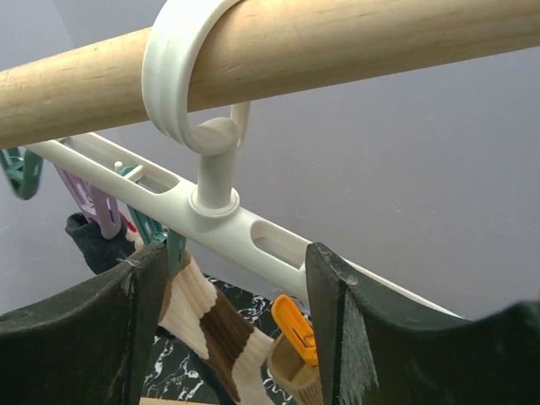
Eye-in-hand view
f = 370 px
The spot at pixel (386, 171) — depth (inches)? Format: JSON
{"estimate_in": 17.9}
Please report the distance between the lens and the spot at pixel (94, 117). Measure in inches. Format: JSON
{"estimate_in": 4.7}
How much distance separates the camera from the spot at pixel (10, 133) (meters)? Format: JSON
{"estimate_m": 0.129}
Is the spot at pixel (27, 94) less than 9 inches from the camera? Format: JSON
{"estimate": true}
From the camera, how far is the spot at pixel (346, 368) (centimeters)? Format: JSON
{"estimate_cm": 8.6}
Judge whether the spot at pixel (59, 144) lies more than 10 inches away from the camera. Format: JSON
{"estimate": false}
